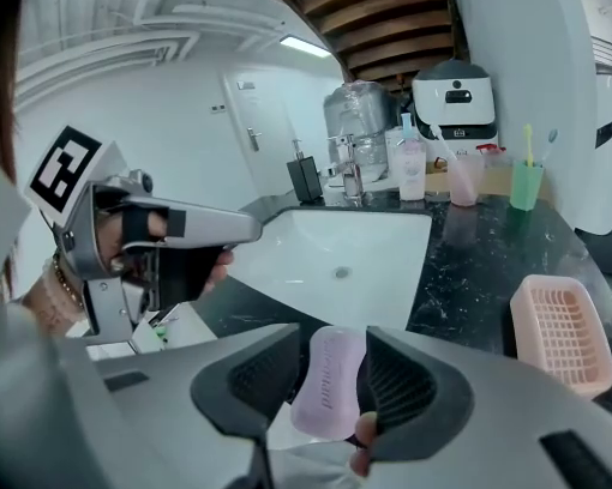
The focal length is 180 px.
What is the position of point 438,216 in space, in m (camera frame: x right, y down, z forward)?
(0.254, -0.054, 0.290)

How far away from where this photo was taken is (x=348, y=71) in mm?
1627

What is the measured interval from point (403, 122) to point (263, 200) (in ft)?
2.031

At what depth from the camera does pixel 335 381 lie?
0.399 feet

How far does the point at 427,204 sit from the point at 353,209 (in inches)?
7.20

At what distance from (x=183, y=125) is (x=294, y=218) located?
86.42 inches

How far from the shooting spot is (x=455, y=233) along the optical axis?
0.781ft

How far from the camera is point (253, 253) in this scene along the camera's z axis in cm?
49.0

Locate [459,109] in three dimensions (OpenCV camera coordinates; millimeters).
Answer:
(898, -831, 695)

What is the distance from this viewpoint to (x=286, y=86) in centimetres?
258.1

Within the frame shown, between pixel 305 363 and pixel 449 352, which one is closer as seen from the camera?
pixel 449 352

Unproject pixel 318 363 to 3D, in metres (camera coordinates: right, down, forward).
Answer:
(0.008, 0.103, 0.140)

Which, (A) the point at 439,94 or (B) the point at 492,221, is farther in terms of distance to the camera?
(A) the point at 439,94

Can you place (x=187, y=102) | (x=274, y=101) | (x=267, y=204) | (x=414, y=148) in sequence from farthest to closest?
(x=274, y=101) → (x=187, y=102) → (x=267, y=204) → (x=414, y=148)

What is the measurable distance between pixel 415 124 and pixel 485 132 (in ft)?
1.612

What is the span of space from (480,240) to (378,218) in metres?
0.234

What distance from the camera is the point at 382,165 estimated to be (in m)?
1.198

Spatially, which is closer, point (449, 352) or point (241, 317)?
point (449, 352)

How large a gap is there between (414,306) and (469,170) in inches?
12.08

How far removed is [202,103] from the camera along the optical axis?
5.825ft

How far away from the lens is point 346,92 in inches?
43.92

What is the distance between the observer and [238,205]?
2441 mm

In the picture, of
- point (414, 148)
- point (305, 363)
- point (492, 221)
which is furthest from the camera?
point (414, 148)
